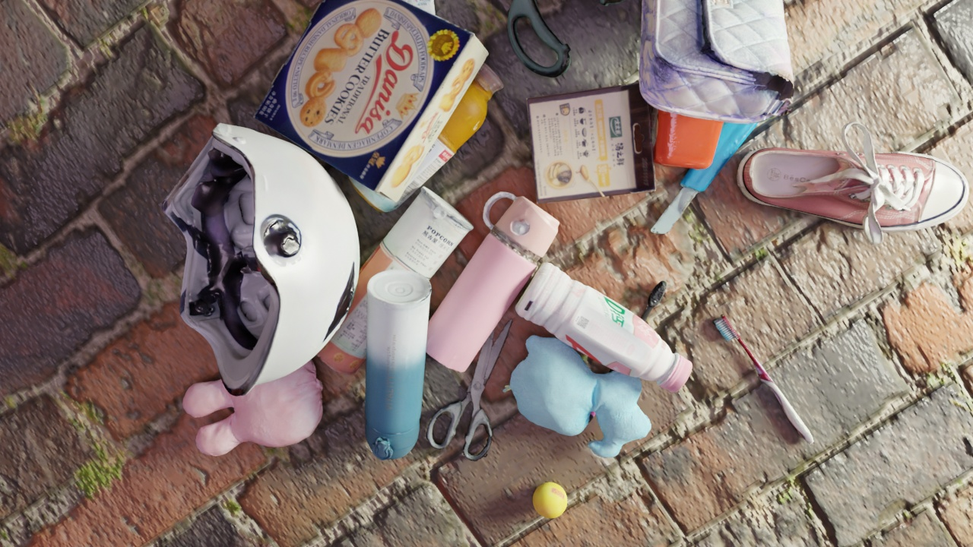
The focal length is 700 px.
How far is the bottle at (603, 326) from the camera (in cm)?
76.1
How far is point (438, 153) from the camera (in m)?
0.710
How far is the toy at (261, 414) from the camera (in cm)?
79.6
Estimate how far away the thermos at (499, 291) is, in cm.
76.8
